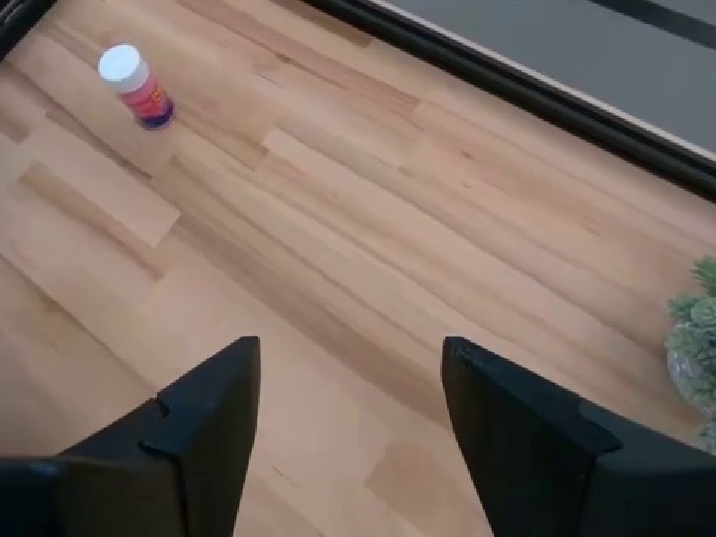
- camera depth of pixel 357,391 (cm): 38.6
- pixel 534,406 observed depth (cm): 7.5
- depth of the white cap (cm): 41.0
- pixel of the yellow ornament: No yellow ornament visible.
